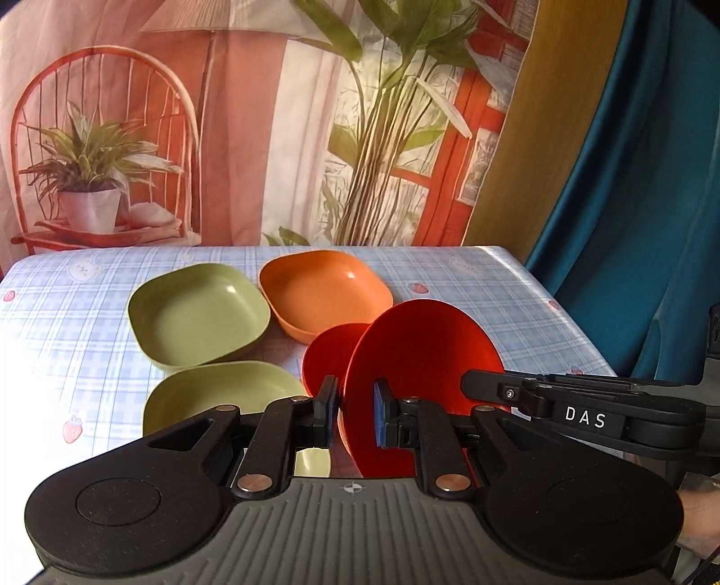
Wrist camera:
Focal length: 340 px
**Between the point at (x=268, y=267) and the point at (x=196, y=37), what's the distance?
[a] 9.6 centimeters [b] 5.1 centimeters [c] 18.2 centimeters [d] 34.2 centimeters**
d

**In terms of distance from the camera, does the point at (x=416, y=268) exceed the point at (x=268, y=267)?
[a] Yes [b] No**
a

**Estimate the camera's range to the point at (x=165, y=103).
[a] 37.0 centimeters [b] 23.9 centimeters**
a

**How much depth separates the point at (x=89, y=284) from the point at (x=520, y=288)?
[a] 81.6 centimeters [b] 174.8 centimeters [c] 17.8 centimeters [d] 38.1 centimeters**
c

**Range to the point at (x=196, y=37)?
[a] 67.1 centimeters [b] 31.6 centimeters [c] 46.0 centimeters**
b

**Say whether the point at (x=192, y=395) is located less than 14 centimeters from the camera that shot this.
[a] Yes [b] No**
b

